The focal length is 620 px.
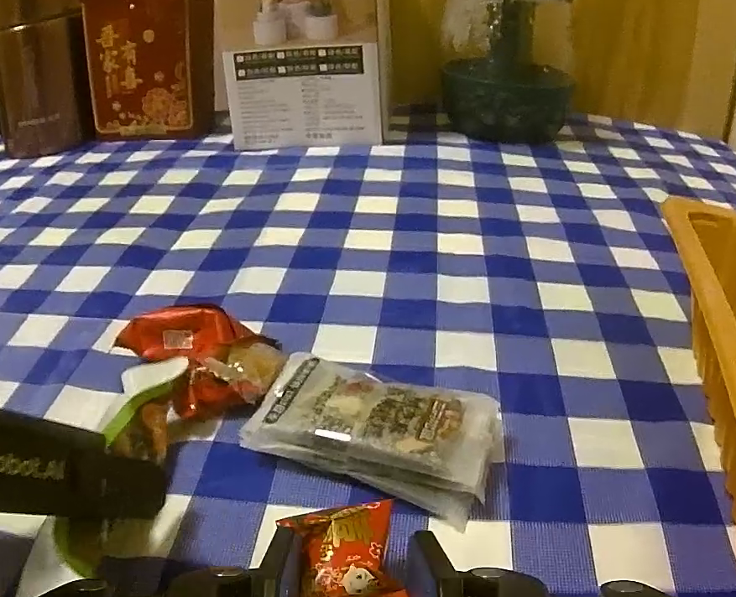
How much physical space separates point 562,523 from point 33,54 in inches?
23.59

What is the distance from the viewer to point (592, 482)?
8.29 inches

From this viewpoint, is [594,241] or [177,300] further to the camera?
[594,241]

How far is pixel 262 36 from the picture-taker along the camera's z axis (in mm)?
494

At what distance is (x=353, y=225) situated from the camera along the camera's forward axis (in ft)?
1.301

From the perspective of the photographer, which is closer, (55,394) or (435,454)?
(435,454)

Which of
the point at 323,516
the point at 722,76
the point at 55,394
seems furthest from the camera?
the point at 722,76

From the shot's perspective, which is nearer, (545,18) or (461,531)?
(461,531)

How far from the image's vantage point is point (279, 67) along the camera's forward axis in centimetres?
50.6

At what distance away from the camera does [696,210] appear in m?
0.271

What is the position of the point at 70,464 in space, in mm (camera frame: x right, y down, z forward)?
(-58, 31, 110)

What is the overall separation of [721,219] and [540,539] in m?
0.182

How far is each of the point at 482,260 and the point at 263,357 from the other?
6.28 inches

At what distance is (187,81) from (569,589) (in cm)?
52.9

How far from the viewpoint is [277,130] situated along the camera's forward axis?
0.536 metres

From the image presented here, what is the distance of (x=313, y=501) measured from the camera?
204mm

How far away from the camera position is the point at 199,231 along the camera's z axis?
1.299ft

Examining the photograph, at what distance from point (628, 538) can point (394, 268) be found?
20.0 cm

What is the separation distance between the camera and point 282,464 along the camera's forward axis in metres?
0.219

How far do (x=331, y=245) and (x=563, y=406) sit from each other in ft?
0.583

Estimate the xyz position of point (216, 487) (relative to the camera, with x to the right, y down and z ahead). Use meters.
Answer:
(-0.053, 0.066, 0.209)

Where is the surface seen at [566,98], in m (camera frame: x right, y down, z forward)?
(0.179, -0.186, 0.536)

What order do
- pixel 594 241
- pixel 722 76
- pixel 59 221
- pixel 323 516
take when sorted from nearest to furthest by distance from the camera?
pixel 323 516 < pixel 594 241 < pixel 59 221 < pixel 722 76
